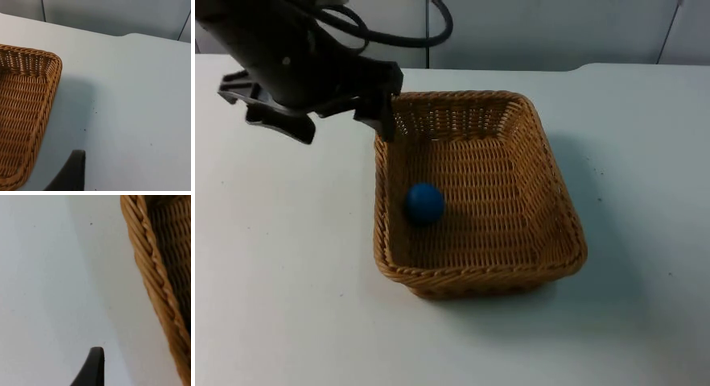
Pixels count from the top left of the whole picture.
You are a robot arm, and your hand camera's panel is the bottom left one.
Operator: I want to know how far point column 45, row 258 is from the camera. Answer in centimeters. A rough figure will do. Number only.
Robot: 22
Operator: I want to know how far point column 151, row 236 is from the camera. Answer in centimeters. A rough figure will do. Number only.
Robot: 19
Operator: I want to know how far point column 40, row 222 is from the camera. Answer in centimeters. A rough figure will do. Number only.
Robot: 22
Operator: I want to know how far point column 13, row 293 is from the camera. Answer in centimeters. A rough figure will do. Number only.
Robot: 22
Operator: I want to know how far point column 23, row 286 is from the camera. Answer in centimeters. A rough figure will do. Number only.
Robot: 22
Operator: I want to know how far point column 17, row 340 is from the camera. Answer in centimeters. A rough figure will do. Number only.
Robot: 21
